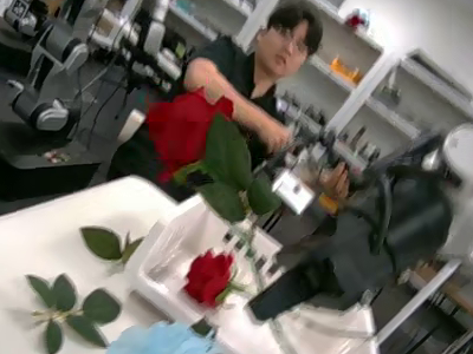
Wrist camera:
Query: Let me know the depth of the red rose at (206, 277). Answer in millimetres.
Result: 708
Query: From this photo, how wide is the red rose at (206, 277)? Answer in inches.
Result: 2.6
